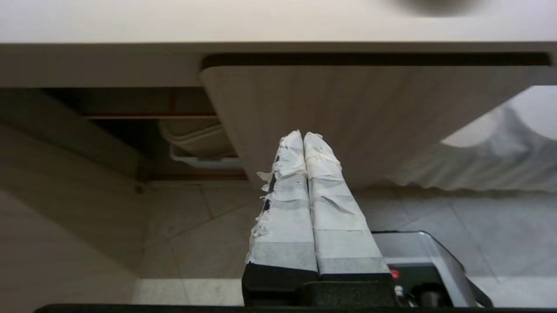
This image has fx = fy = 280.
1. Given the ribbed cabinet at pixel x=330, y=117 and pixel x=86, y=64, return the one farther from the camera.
ribbed cabinet at pixel x=330, y=117
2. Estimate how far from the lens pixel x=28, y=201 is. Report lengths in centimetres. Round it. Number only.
55
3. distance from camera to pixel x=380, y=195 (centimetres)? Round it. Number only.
114
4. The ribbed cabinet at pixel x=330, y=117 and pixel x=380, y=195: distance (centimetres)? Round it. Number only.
81
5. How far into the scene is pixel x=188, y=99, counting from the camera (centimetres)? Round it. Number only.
72
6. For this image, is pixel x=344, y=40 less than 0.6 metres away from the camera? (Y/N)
Y
